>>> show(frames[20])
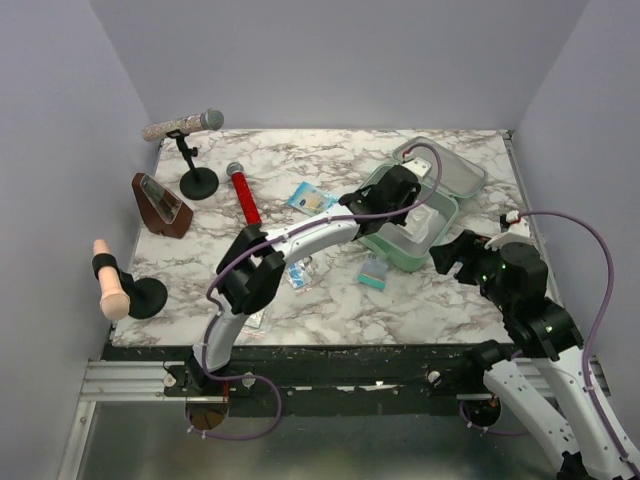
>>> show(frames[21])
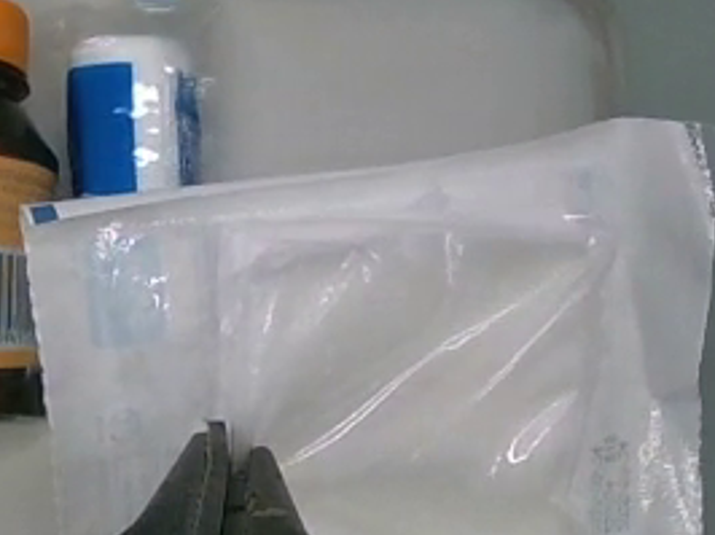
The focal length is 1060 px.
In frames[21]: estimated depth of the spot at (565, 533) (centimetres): 16.4
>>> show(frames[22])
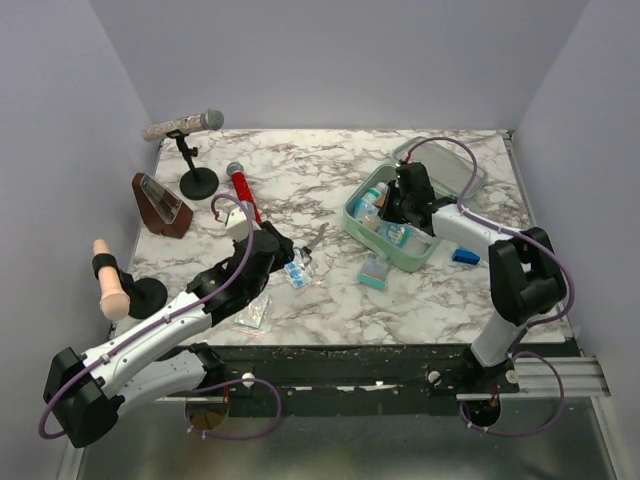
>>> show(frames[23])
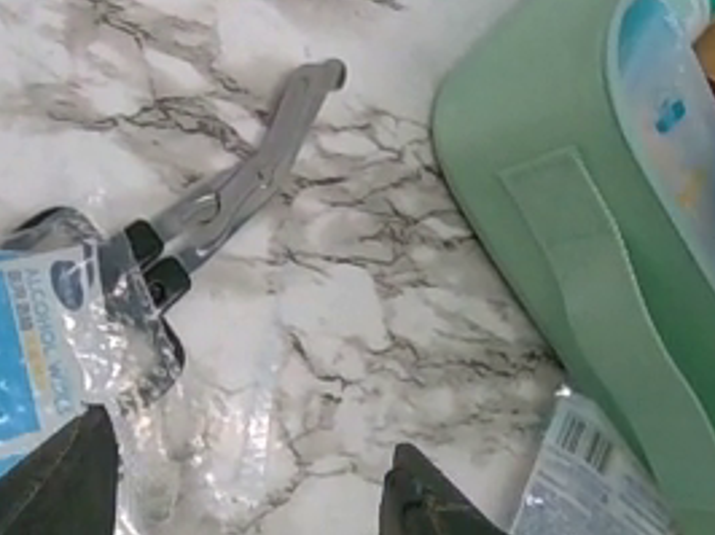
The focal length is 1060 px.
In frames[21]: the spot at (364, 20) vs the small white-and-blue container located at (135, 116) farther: spot at (364, 20)
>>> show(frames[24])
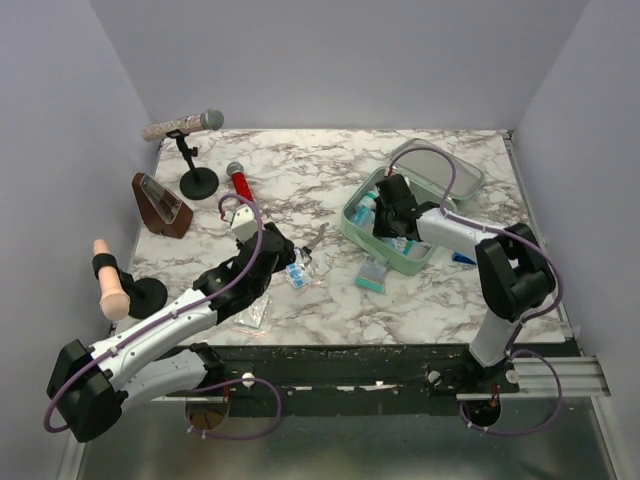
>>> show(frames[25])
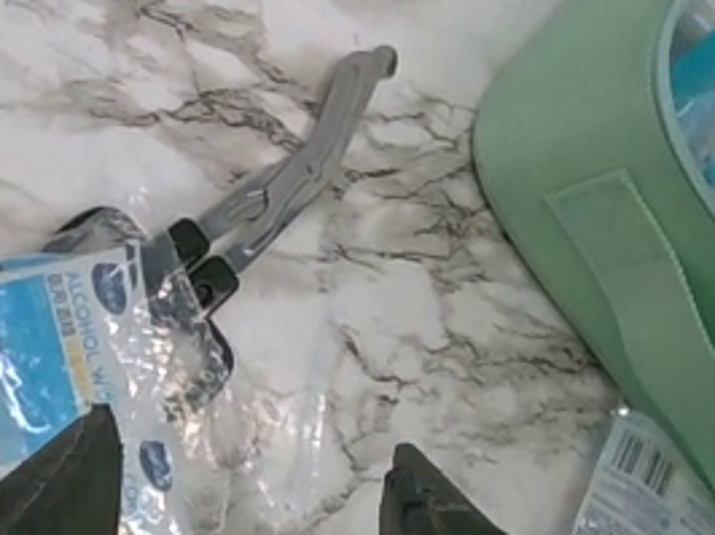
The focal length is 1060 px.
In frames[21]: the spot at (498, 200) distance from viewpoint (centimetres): 15.9
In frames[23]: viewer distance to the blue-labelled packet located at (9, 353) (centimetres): 27.6
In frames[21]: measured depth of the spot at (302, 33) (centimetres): 28.7
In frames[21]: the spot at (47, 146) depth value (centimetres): 25.0
